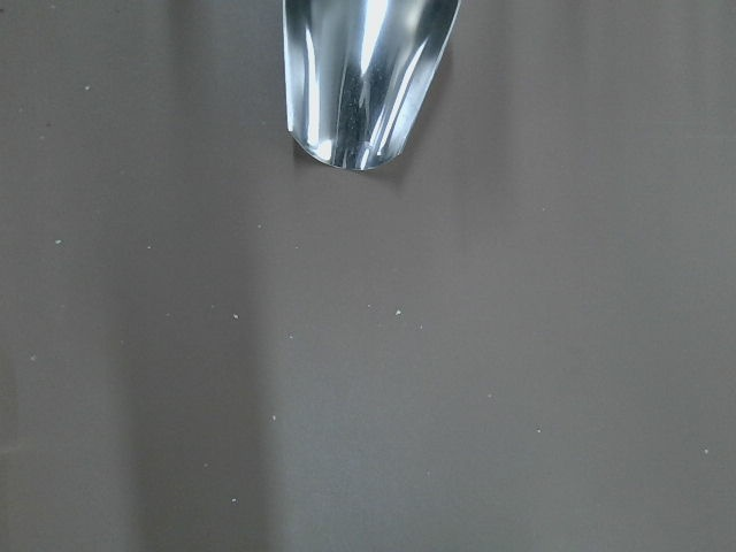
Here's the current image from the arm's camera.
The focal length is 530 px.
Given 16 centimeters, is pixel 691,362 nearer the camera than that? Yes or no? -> No
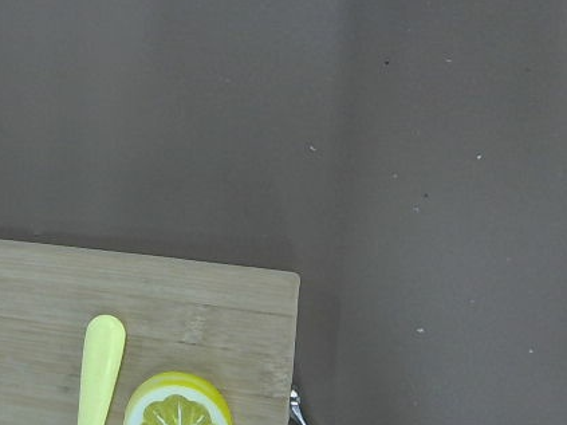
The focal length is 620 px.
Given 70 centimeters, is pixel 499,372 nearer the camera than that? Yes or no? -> Yes
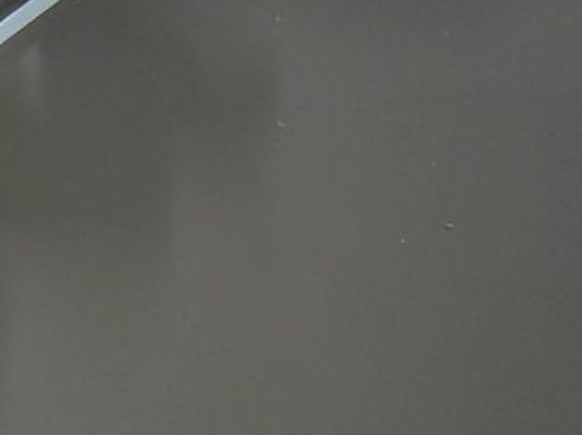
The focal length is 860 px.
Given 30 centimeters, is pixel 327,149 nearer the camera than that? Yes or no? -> No
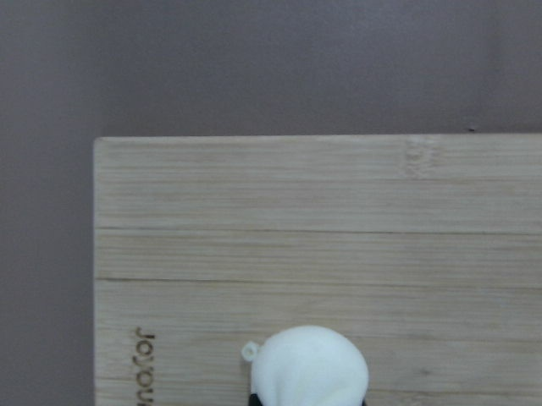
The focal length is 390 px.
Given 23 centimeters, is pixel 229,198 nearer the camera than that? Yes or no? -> Yes
